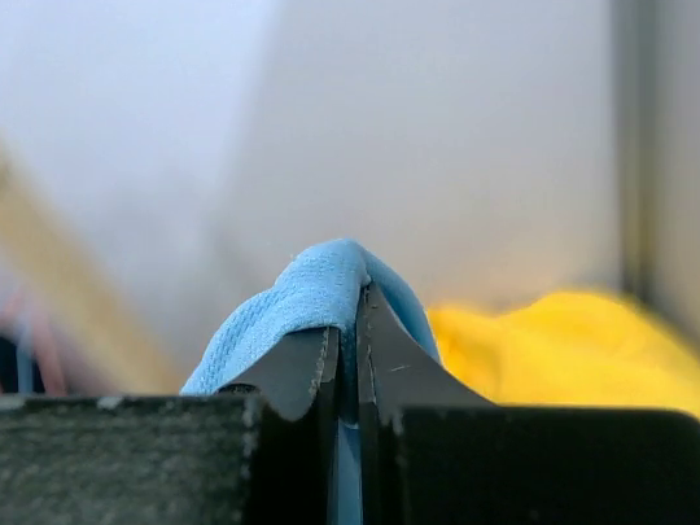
How far from the camera would you say the spot at pixel (52, 39) is in cm? No need to be exact. Tell me briefly.
45 centimetres.
What depth does the camera see the spot at pixel (122, 337) at in cm? No need to be exact. Tell me briefly.
I'd say 35 centimetres.
Please compute the straight-line distance between the spot at pixel (122, 337) and the spot at pixel (239, 55). Measure in cm. No need to be exact. Tell me briefly.
Around 28 centimetres, point to point.
Give me the direct distance from the spot at pixel (275, 61) to the spot at pixel (52, 39). Measure in cm. No need to be exact. Tell me briefly.
It comes to 20 centimetres.
Please report the distance between the lens and the spot at pixel (167, 283). Measure in cm. No need to be exact. Tell me briefly.
Approximately 59 centimetres.
In three-dimensional space, how far apart are the spot at pixel (223, 196) and the spot at pixel (167, 283) in cm? No need to be exact. Tell me briefly.
Best guess: 13 centimetres.
Tell me how far into the scene the spot at pixel (223, 196) sits, measured from the camera. Measure in cm. No need to be exact. Tell me briefly.
Around 54 centimetres.
